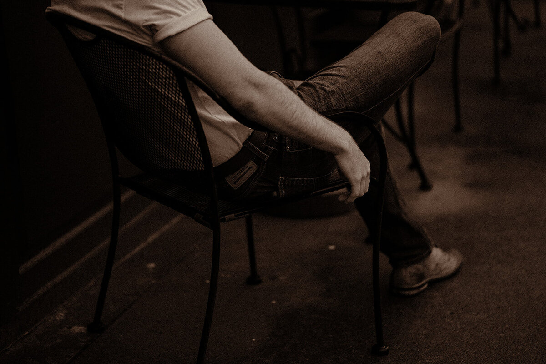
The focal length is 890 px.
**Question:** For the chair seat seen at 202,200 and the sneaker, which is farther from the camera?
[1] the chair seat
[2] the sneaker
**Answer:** 2

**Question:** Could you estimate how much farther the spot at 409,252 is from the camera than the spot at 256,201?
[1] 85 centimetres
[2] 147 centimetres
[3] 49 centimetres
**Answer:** 3

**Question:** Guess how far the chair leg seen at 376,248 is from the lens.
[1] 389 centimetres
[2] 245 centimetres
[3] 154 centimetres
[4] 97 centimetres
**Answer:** 2

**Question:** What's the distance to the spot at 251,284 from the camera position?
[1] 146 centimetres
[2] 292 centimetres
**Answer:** 2

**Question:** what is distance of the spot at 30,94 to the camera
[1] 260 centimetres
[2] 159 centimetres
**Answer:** 1

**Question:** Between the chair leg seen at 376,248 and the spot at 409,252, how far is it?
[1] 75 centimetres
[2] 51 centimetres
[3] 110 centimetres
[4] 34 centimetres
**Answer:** 4

